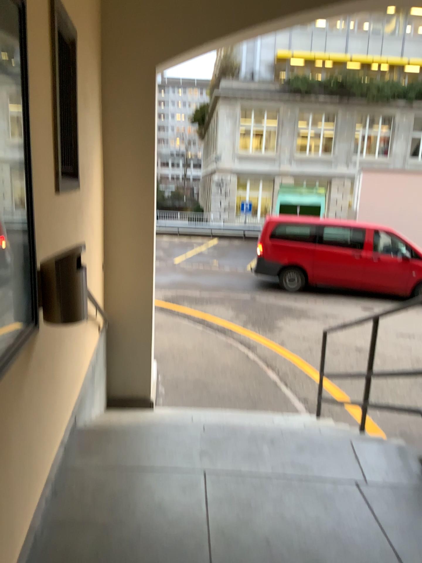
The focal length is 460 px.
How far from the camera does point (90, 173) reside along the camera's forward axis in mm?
3240

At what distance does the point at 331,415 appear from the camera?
3.56 metres

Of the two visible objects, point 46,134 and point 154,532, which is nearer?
point 154,532

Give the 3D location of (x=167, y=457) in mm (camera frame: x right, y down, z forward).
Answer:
(-223, 944, 2406)

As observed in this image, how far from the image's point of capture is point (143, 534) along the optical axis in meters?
1.87

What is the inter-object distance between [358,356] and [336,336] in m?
0.38

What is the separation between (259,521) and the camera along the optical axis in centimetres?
199

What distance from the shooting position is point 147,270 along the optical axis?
445 centimetres

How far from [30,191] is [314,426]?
2062 mm

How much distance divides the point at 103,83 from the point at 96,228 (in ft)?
4.66

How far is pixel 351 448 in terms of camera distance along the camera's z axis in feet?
8.50

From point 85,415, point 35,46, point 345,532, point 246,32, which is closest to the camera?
point 35,46

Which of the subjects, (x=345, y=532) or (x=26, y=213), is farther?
(x=345, y=532)

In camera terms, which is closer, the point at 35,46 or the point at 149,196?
the point at 35,46

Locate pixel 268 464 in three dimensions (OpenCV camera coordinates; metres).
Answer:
(0.30, 0.98, 2.41)

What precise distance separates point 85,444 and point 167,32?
3.40 metres

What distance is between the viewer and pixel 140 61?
13.3ft

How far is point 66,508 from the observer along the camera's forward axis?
6.65 ft

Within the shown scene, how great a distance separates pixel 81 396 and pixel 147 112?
2532mm

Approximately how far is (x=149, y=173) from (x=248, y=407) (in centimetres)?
241

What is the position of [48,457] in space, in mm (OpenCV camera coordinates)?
(-728, 820, 2090)

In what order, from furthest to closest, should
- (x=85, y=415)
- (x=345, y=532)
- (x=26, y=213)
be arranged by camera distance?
(x=85, y=415), (x=345, y=532), (x=26, y=213)

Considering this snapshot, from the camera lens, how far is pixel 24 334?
1591 mm
